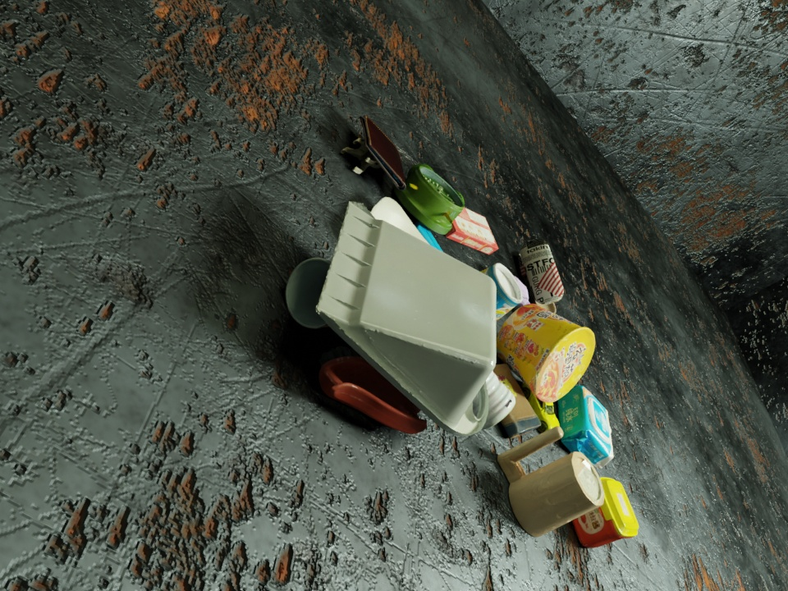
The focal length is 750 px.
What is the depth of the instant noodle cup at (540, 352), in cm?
120.1
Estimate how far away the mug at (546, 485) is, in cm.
102.7
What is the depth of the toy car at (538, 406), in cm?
123.1
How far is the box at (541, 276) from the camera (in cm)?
152.8
